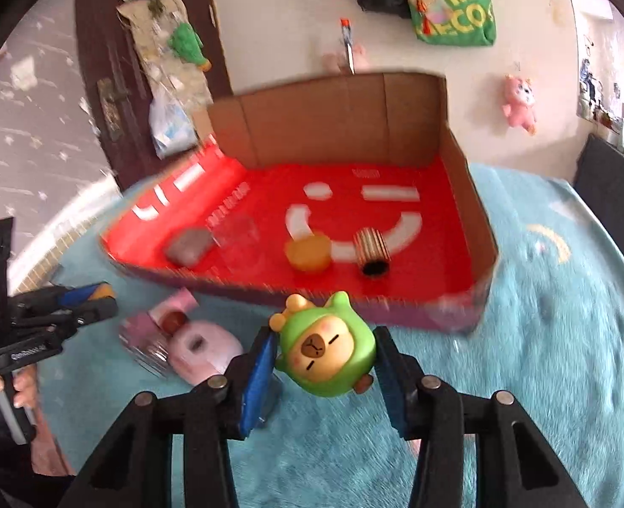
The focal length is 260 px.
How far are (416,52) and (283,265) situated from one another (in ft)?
3.615

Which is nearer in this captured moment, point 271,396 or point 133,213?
point 271,396

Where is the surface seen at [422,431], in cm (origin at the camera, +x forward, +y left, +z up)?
(5.8, -3.2, -5.2)

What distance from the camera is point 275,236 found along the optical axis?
25.1cm

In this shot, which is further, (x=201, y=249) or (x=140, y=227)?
(x=140, y=227)

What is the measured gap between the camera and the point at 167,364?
15.1cm

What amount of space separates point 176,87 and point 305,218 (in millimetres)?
1072

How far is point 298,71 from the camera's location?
102.7 cm

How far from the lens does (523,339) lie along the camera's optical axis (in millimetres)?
125

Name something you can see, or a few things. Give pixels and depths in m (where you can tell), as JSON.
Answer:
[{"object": "red tray", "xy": [457, 210]}, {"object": "green toy", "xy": [326, 354], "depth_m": 0.091}]

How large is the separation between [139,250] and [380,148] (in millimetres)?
334

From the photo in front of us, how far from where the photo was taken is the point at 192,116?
1.104 feet

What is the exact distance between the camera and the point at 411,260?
0.196 m

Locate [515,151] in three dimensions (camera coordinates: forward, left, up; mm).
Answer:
(837, -913, 482)

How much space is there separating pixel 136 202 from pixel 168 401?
0.289 metres

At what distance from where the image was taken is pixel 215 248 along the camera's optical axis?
0.255 metres

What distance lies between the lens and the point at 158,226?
0.289 meters

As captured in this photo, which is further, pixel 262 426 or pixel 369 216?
pixel 369 216
